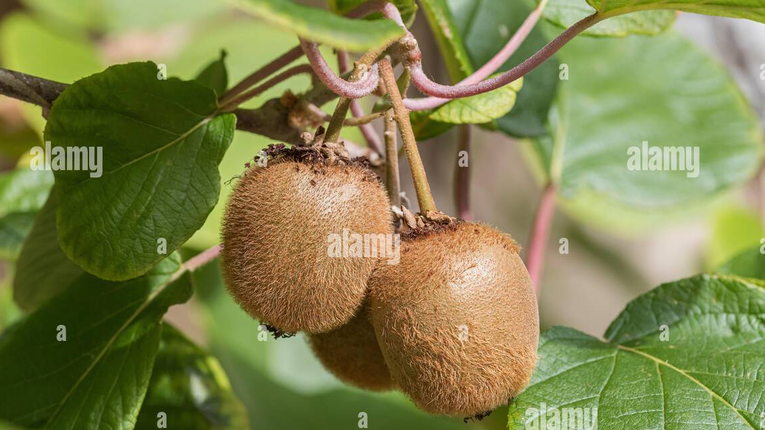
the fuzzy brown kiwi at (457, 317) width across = 5 centimetres.
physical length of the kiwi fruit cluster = 10 centimetres.
